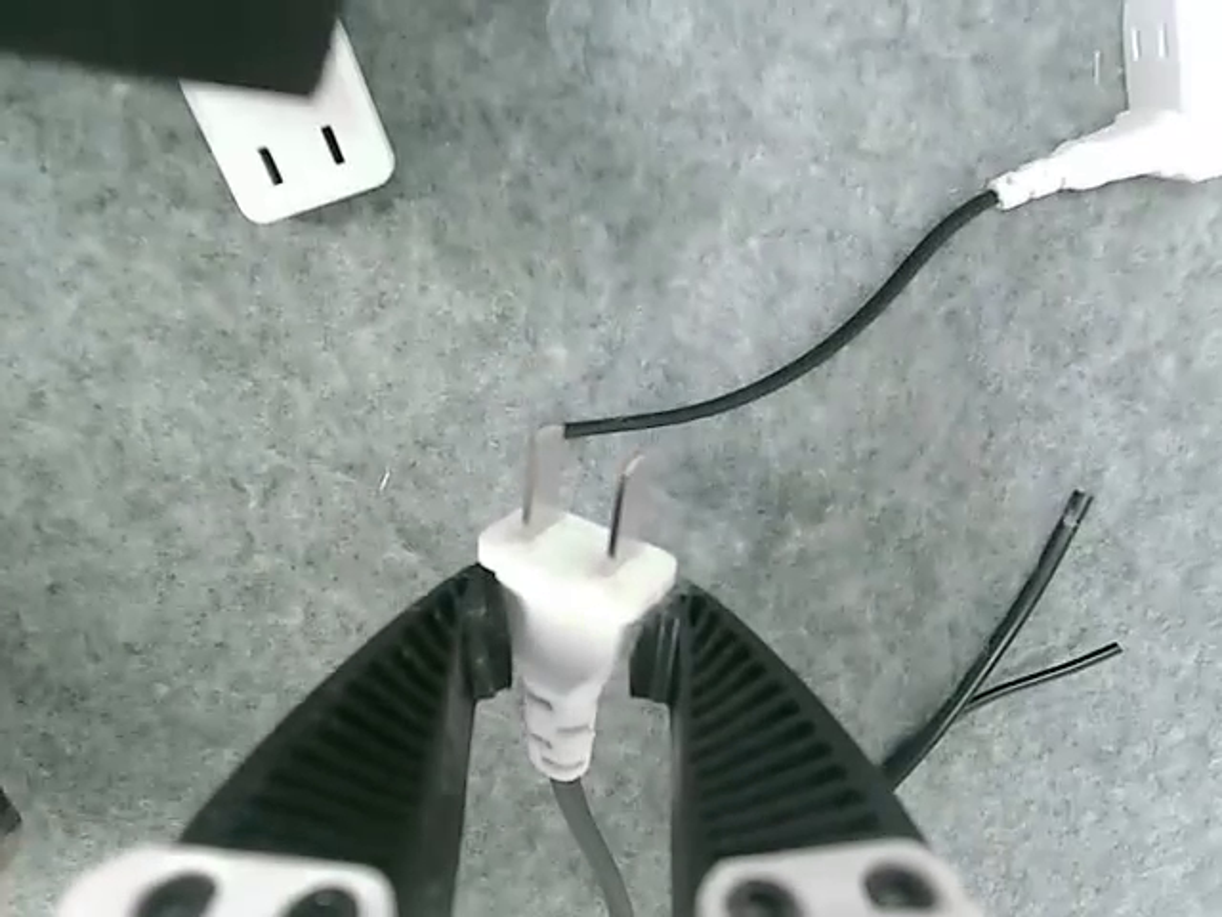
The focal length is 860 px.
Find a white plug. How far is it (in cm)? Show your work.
Position in the image: (291, 153)
Opposite edges: (217, 159), (370, 101)
Size in pixels = √((370 − 217)² + (159 − 101)²) = 164 px
Real size ≈ 3.0 cm
Distance from the camera = focal length × real size / size in pixels = 860 × 3.0 / 164 = 15.7 cm
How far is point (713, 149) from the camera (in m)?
0.196
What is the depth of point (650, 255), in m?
0.201
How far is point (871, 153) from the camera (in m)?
0.205
